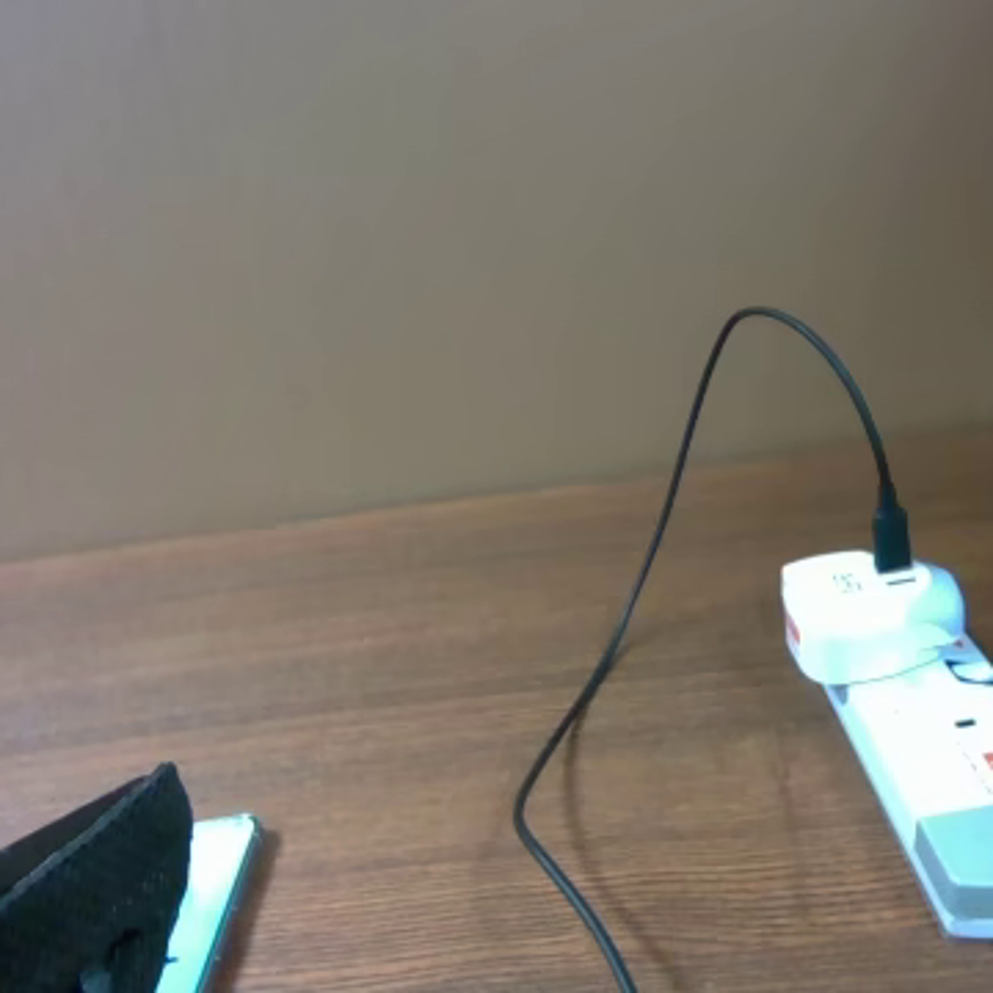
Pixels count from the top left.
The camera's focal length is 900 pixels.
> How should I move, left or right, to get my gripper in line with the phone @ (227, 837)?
Left
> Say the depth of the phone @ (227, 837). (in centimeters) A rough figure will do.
Approx. 36 cm
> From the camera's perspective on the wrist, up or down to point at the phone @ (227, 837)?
Down
